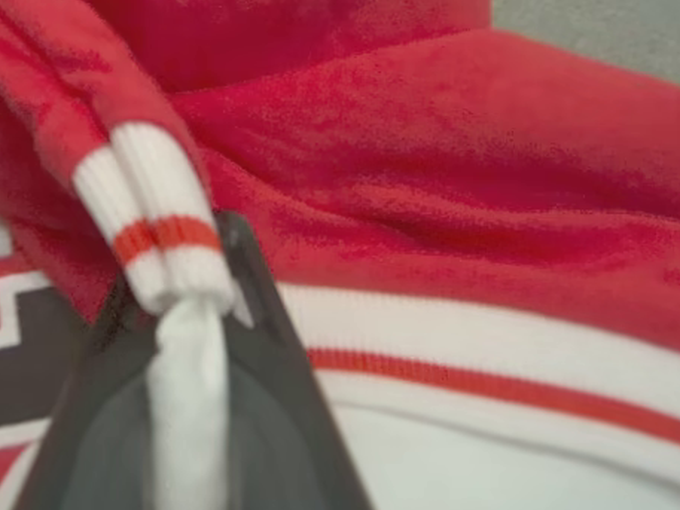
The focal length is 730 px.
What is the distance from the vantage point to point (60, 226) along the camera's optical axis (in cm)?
10.5

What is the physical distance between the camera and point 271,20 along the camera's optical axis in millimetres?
111

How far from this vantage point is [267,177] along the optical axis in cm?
11.6

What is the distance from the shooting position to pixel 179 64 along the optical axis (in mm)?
110

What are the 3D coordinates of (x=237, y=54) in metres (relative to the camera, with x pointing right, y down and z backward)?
(-0.016, -0.031, -0.112)

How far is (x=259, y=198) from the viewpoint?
0.115m

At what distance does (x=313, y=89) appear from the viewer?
0.378 feet

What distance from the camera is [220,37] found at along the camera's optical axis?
0.361 ft

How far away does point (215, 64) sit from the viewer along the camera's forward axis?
4.39 inches

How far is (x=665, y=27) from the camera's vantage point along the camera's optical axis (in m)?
0.237
